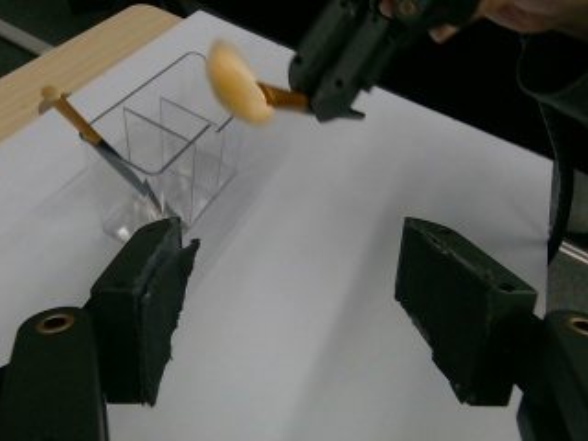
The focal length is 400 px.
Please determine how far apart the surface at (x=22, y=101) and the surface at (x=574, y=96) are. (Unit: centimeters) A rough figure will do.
49 cm

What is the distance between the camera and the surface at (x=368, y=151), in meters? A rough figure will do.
0.44 m

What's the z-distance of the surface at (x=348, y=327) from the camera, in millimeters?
314 mm

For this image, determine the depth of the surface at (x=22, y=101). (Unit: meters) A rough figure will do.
0.41 m

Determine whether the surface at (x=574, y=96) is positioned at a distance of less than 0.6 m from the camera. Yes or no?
yes

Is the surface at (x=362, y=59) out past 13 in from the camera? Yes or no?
no

